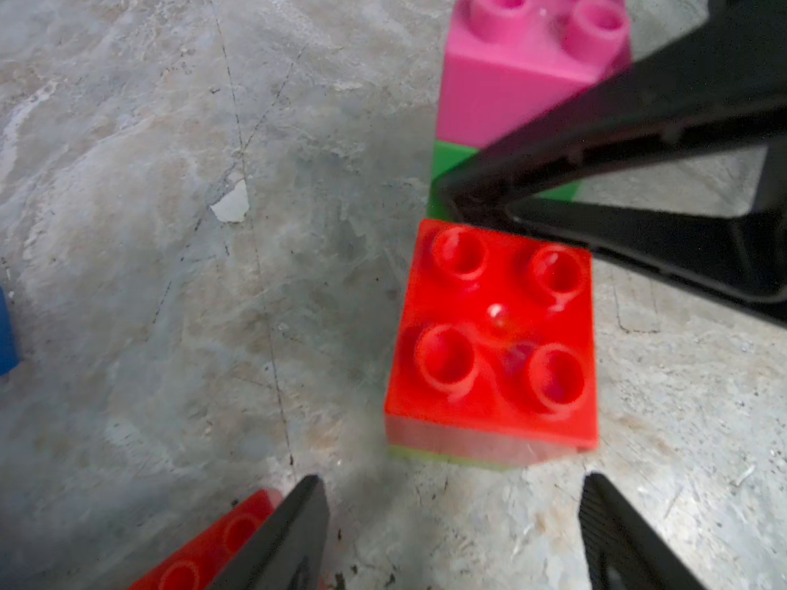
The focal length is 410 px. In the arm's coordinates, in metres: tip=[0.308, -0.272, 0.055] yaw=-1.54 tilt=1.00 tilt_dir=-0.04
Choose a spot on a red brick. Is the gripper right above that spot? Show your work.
Red brick: at (493, 334)
Going straight down, the gripper lands at: (440, 490)
Gap right in the image ≈ 0.006 m
Gap up in the image ≈ 0.024 m
Image right, in the arm's axes = (cos(yaw), sin(yaw)) = (cos(-1.54), sin(-1.54)) = (0.031, -1.000)
Image up, in the arm's axes = (-sin(yaw), cos(yaw)) = (1.000, 0.031)
Move = gap right * image right + gap up * image up = 0.006 * (0.031, -1.000) + 0.024 * (1.000, 0.031) = (0.024, -0.005) m
New position = tip + move = (0.308, -0.272) + (0.024, -0.005) = (0.332, -0.277) m
Length of the move = sqrt(0.024^2 + (-0.005)^2) = 0.025 m
Lined up (within 0.02 m)? 0.025 >= 0.02, so no
